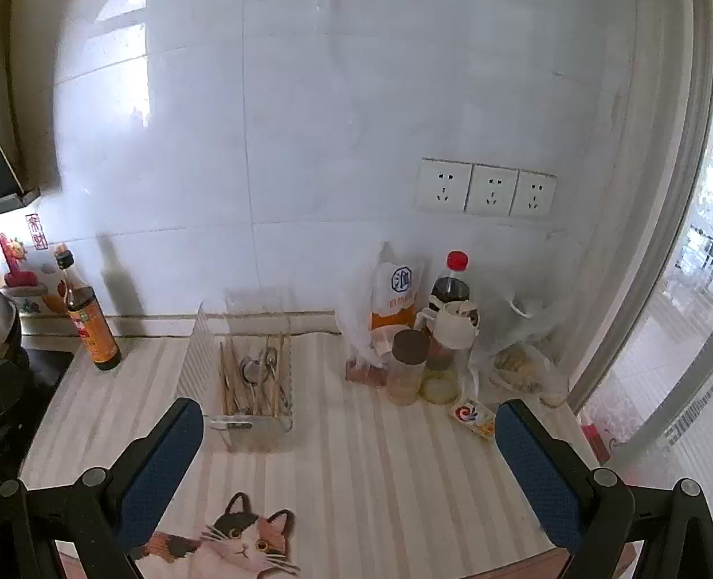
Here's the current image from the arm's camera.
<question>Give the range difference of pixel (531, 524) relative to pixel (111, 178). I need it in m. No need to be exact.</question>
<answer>About -0.08 m.</answer>
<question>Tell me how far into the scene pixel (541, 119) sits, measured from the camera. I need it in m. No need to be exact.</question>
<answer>About 0.46 m.</answer>
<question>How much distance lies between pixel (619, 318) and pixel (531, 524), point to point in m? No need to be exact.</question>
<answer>About 0.38 m.</answer>
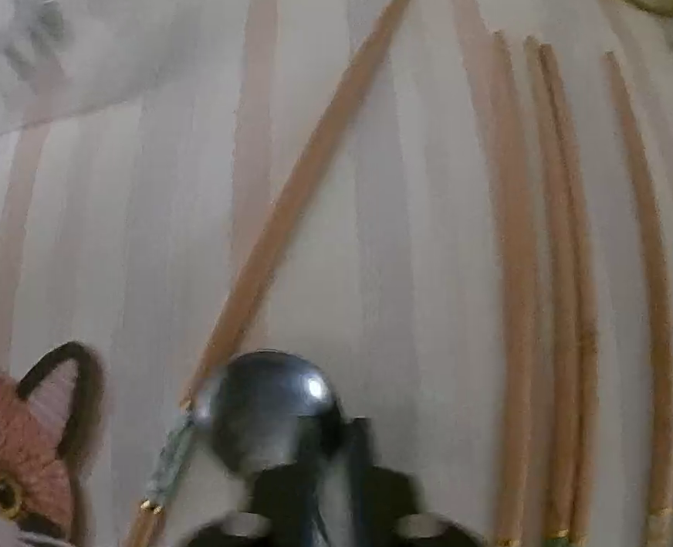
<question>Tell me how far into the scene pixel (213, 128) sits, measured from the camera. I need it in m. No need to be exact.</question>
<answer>About 0.14 m.</answer>
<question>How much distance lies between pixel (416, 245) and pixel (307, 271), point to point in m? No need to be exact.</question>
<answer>About 0.03 m.</answer>
